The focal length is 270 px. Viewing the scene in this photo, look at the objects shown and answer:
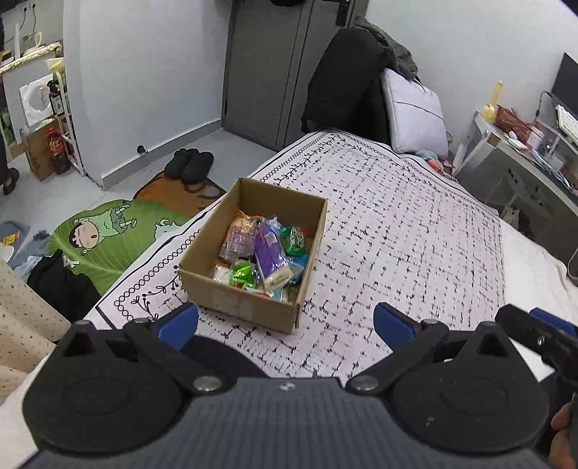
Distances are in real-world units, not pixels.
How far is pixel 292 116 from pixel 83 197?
3.961ft

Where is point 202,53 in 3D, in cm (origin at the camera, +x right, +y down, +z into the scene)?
(-47.1, -105.8, 119.3)

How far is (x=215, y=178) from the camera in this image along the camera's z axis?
4.293 feet

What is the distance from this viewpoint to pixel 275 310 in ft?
1.007

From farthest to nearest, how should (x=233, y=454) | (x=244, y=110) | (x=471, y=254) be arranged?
1. (x=244, y=110)
2. (x=471, y=254)
3. (x=233, y=454)

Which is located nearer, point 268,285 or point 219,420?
point 219,420

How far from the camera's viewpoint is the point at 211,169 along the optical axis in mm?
1352

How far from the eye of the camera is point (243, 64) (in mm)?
1335

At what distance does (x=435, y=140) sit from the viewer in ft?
2.683

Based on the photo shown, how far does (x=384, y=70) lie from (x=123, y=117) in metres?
1.167

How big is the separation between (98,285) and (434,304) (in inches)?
39.95

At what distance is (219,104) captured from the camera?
1.555m

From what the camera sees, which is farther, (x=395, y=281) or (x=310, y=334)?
(x=395, y=281)

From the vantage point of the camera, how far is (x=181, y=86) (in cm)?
122.8

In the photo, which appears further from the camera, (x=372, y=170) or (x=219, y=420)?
(x=372, y=170)

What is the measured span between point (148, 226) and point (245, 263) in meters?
0.842

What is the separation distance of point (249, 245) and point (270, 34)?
53.21 inches

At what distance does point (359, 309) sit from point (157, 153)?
1372mm

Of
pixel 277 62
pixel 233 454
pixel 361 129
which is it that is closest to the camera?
pixel 233 454

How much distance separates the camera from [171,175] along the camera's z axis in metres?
1.229

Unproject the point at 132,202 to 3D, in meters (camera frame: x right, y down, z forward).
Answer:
(-0.714, -0.176, 1.092)

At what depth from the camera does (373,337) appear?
0.358 metres

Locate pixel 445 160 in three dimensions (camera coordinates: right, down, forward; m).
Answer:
(0.646, -0.331, 0.926)
